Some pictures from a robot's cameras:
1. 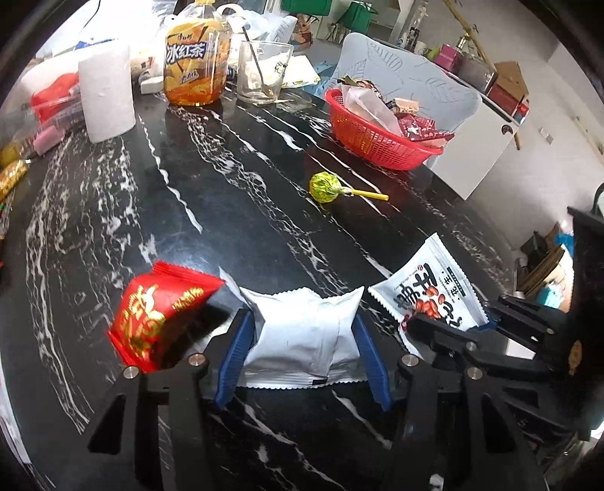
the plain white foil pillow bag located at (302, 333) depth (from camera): 10 cm
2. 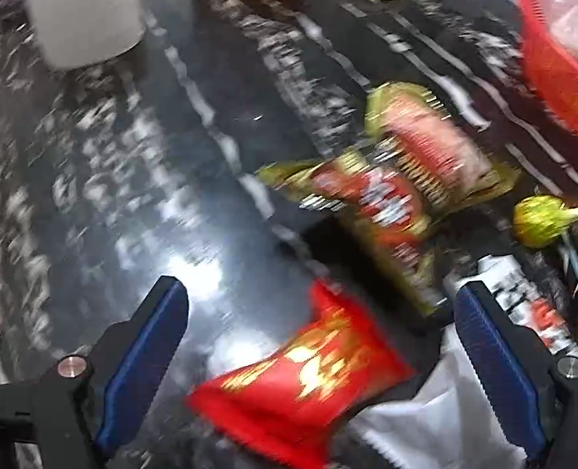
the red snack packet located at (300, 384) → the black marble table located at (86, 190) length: 14 cm
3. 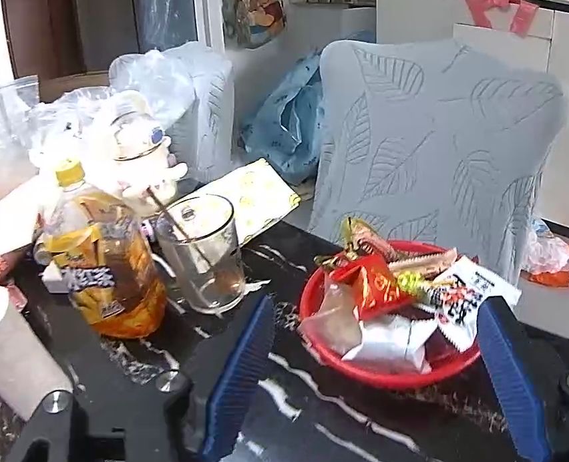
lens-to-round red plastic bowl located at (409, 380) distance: 28 cm
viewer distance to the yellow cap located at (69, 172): 34 cm
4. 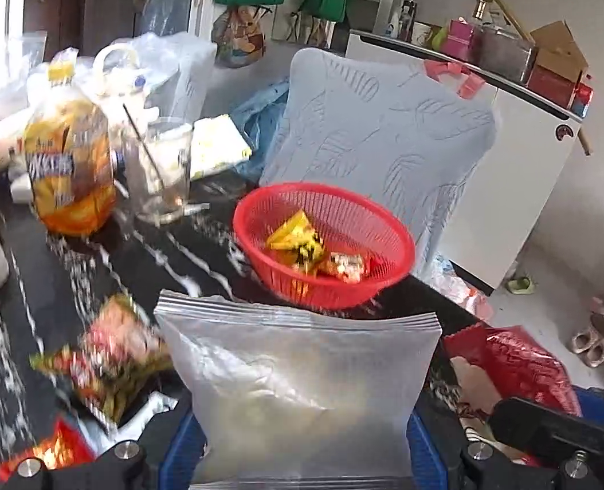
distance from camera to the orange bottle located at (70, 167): 30 cm
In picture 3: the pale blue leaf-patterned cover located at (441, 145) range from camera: 61 cm
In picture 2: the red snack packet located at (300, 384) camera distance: 12 cm
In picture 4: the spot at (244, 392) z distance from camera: 10 cm
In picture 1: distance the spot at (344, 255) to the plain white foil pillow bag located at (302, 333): 9 cm
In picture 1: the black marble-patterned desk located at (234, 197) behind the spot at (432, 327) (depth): 6 cm
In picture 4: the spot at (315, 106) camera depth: 68 cm
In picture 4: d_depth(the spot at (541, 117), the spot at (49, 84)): 87 cm
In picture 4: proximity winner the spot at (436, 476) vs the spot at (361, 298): the spot at (436, 476)
